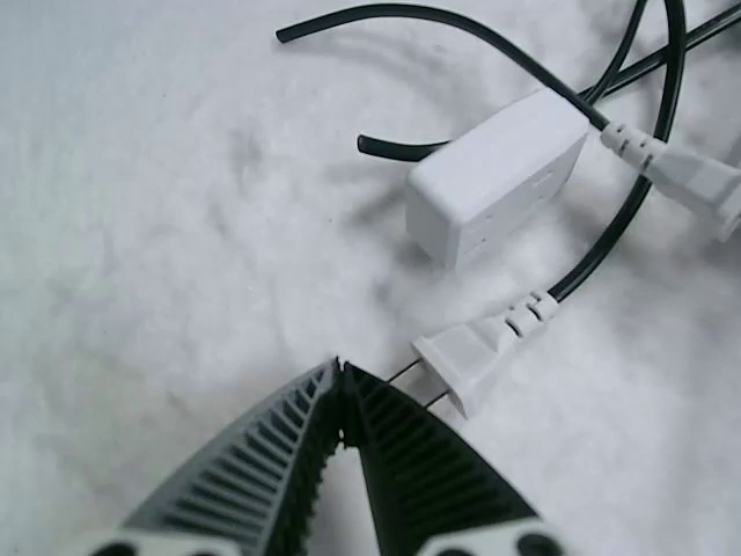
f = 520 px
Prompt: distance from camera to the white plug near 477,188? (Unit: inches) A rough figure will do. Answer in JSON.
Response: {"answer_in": 4}

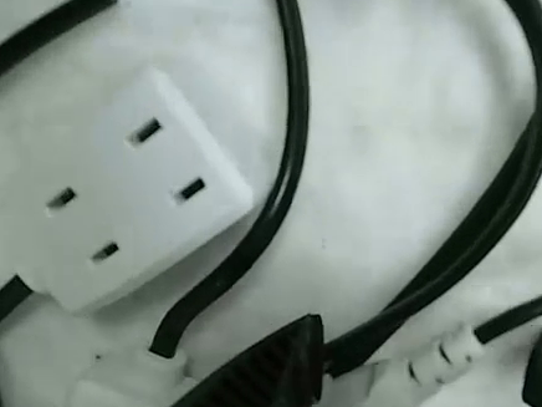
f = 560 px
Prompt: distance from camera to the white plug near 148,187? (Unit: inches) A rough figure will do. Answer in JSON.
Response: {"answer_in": 4}

